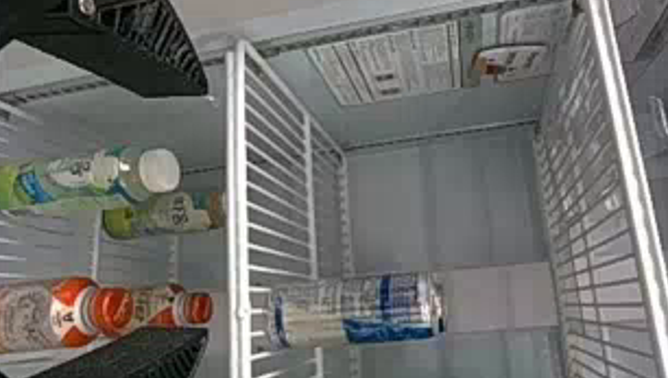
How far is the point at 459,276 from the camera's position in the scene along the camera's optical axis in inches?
24.72

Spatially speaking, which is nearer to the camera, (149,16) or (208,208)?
(149,16)

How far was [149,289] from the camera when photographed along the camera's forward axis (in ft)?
1.93

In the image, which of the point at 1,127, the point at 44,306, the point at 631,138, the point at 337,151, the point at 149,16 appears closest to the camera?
the point at 149,16

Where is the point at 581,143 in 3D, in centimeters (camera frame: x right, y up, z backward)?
(22.5, 4.2, -41.4)

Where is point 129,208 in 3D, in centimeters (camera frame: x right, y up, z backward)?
(-25.0, -2.5, -60.6)

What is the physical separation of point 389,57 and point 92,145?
15.59 inches

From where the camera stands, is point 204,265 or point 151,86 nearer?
point 151,86

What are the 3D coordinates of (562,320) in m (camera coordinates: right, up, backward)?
(0.288, -0.166, -0.569)

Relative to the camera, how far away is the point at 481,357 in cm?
61.3

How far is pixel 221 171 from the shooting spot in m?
0.75

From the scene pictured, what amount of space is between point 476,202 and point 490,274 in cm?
10.4

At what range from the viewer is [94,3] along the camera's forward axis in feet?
0.41

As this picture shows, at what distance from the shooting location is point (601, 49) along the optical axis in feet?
1.04

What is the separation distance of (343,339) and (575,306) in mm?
310

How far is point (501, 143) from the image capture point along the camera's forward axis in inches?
25.95

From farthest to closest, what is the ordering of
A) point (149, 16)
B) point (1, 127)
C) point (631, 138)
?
point (1, 127) > point (631, 138) > point (149, 16)

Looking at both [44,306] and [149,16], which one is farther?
[44,306]

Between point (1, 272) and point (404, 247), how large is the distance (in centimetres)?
48.0

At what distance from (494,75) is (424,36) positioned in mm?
112

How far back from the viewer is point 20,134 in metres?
0.55

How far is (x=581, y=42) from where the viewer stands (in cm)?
37.8

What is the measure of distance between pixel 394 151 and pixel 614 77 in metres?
0.40
